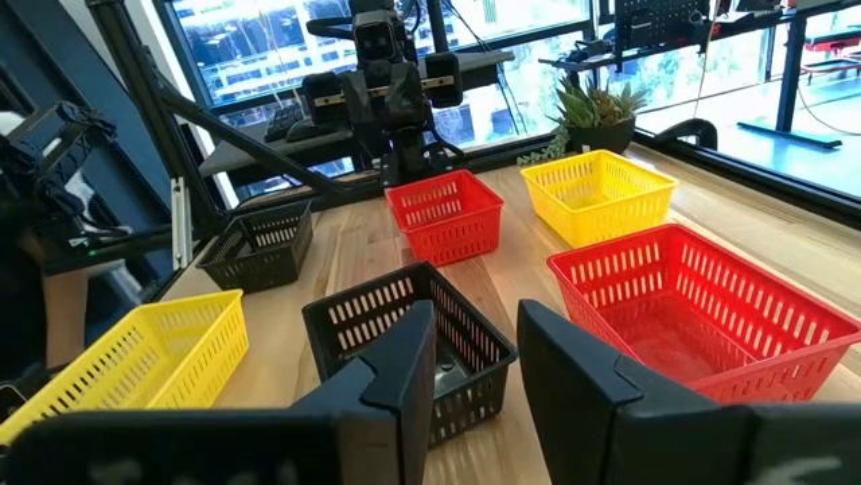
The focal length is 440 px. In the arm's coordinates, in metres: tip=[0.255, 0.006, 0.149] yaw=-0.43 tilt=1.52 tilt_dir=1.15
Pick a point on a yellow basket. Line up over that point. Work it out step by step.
Yellow basket: at (163, 361)
Going straight down, the gripper lands: below the image
Gap right in the image ≈ -0.294 m
Gap up in the image ≈ 0.225 m
Image right, in the arm's axes = (cos(yaw), sin(yaw)) = (cos(-0.43), sin(-0.43)) = (0.909, -0.417)
Image up, in the arm's axes = (-sin(yaw), cos(yaw)) = (0.417, 0.909)
Move = gap right · image right + gap up · image up = -0.294 · (0.909, -0.417) + 0.225 · (0.417, 0.909) = (-0.173, 0.327) m
Target = tip + move = (0.255, 0.006) + (-0.173, 0.327) = (0.082, 0.333) m
Length of the move = √((-0.173)² + 0.327²) = 0.370 m
Lined up already (within 0.02 m)? 0.370 ≥ 0.02, so no
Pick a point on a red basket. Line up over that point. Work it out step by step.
Red basket: at (670, 298)
Going straight down, the gripper lands: below the image
Gap right in the image ≈ 0.150 m
Gap up in the image ≈ 0.211 m
Image right, in the arm's axes = (cos(yaw), sin(yaw)) = (cos(-0.43), sin(-0.43)) = (0.909, -0.417)
Image up, in the arm's axes = (-sin(yaw), cos(yaw)) = (0.417, 0.909)
Move = gap right · image right + gap up · image up = 0.150 · (0.909, -0.417) + 0.211 · (0.417, 0.909) = (0.224, 0.129) m
Target = tip + move = (0.255, 0.006) + (0.224, 0.129) = (0.479, 0.135) m
Length of the move = √(0.224² + 0.129²) = 0.258 m
Lined up already (within 0.02 m)? 0.258 ≥ 0.02, so no
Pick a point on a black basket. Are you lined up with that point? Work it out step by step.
Black basket: at (347, 318)
Going straight down, the gripper lands: below the image
Gap right in the image ≈ -0.108 m
Gap up in the image ≈ 0.204 m
Image right, in the arm's axes = (cos(yaw), sin(yaw)) = (cos(-0.43), sin(-0.43)) = (0.909, -0.417)
Image up, in the arm's axes = (-sin(yaw), cos(yaw)) = (0.417, 0.909)
Move = gap right · image right + gap up · image up = -0.108 · (0.909, -0.417) + 0.204 · (0.417, 0.909) = (-0.013, 0.230) m
Target = tip + move = (0.255, 0.006) + (-0.013, 0.230) = (0.242, 0.236) m
Length of the move = √((-0.013)² + 0.230²) = 0.230 m
Lined up (within 0.02 m)? 0.230 ≥ 0.02, so no
